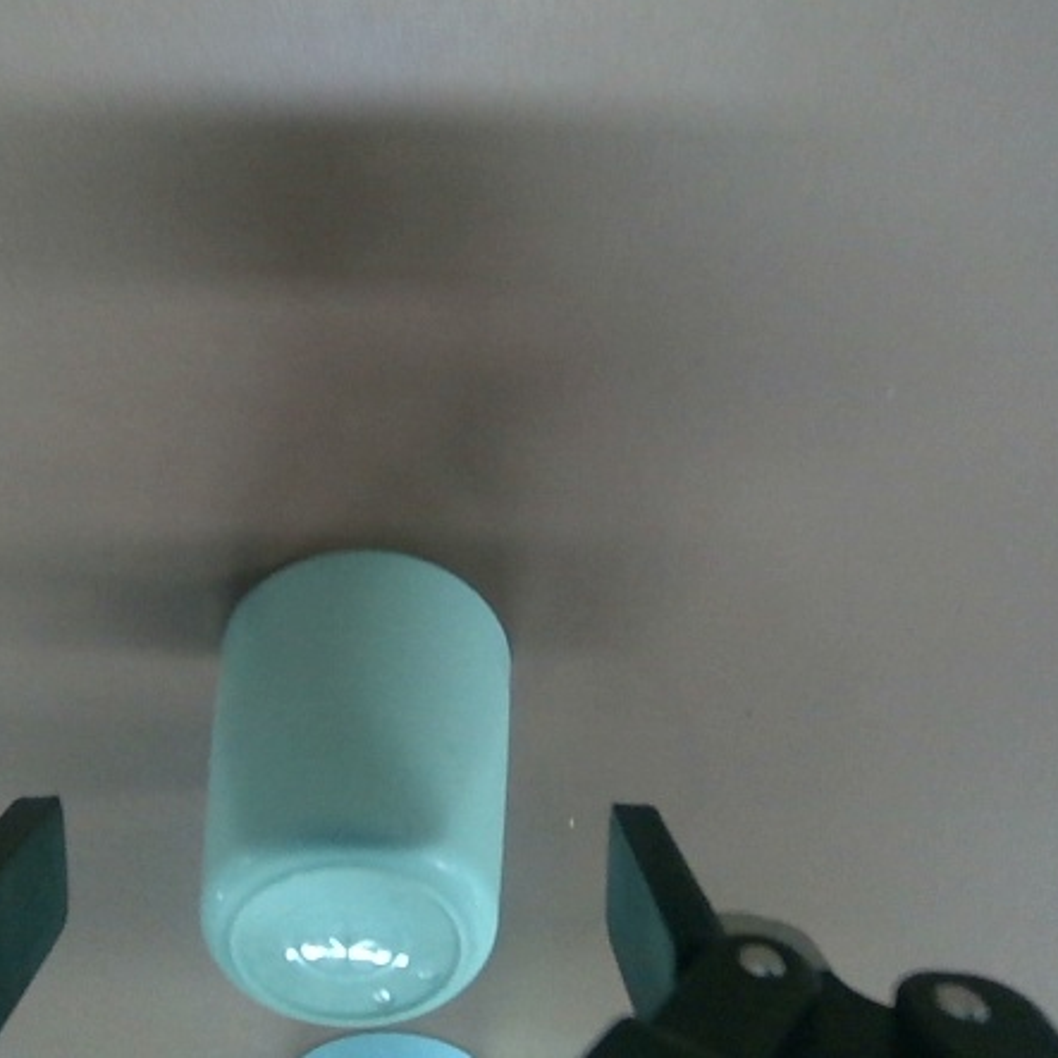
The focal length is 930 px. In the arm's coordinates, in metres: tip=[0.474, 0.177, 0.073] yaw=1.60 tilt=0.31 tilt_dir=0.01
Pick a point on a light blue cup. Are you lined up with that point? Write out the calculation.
Light blue cup: pixel (361, 705)
Where the gripper would land: (347, 811)
Error right in the image ≈ 0.002 m
Error up in the image ≈ 0.003 m
Image right, in the arm's axes = (cos(yaw), sin(yaw)) = (cos(1.60), sin(1.60)) = (-0.029, 1.000)
Image up, in the arm's axes = (-sin(yaw), cos(yaw)) = (-1.000, -0.029)
Move = error right × image right + error up × image up = 0.002 × (-0.029, 1.000) + 0.003 × (-1.000, -0.029) = (-0.003, 0.002) m
Target = tip + move = (0.474, 0.177) + (-0.003, 0.002) = (0.471, 0.179) m
Distance to move = √((-0.003)² + 0.002²) = 0.004 m
Lined up (within 0.02 m)? 0.004 < 0.02, so yes
